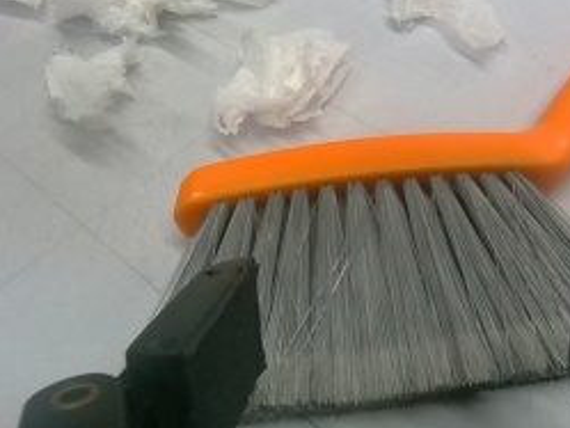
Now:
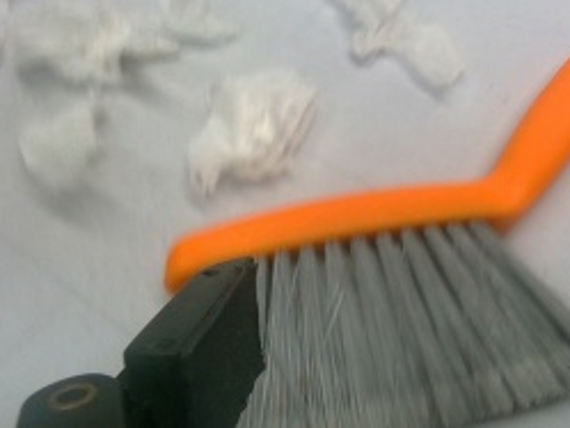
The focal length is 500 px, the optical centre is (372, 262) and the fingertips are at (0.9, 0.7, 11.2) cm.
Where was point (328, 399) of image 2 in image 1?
[338, 340]
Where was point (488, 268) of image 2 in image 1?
[526, 221]
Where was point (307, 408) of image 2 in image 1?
[314, 348]
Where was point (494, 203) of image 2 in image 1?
[536, 155]
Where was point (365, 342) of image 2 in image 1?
[383, 284]
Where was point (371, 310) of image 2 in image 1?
[393, 253]
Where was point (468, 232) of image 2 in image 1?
[504, 184]
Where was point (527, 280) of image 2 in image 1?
out of view
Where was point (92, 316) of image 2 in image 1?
[99, 249]
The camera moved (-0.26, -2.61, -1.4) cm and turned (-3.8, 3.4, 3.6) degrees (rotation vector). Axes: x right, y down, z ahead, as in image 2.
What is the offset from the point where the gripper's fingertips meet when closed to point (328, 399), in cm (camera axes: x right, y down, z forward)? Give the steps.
In image 1: (338, 340)
Lens distortion: small
With the camera's turn undone = (338, 340) rotated by (3.8, -3.4, -3.6) degrees = (312, 310)
Shift in y = 310 - 399 = -89 px
Pixels from centre = 310 - 262 = 48 px
Depth = (focal length · move down - pixels from centre · move ahead) / shift = (500 · (-2.61) - 48 · (-1.4)) / (-89) = (-1305 - (-67.2)) / (-89) = -1237.8 / (-89) = 13.9 cm
Right of the camera = (x - centre x) · depth / focal length = (328 - 372) · 13.9 / 500 = -1.2 cm
Down from the camera = (y - centre y) · depth / focal length = (399 - 262) · 13.9 / 500 = 3.8 cm
Offset = (right, down, depth) - fingertips = (-1.2, 3.8, 13.9) - (0.9, 0.7, 11.2) = (-2.1, 3.1, 2.7) cm
Between the fingers? no
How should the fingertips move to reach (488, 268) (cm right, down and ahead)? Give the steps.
In image 1: (526, 221)
Lens distortion: small
With the camera's turn undone = (526, 221) rotated by (3.8, -3.4, -3.6) degrees = (491, 180)
Shift in y = 180 - 268 = -88 px
Pixels from centre = 180 - 262 = -82 px
Depth = (focal length · move down - pixels from centre · move ahead) / shift = (500 · (-2.61) - (-82) · (-1.4)) / (-88) = (-1305 - 114.8) / (-88) = -1419.8 / (-88) = 16.1 cm
Right of the camera = (x - centre x) · depth / focal length = (488 - 372) · 16.1 / 500 = 3.7 cm
Down from the camera = (y - centre y) · depth / focal length = (268 - 262) · 16.1 / 500 = 0.2 cm
Offset = (right, down, depth) - fingertips = (3.7, 0.2, 16.1) - (0.9, 0.7, 11.2) = (2.8, -0.5, 4.9) cm
Between the fingers? no
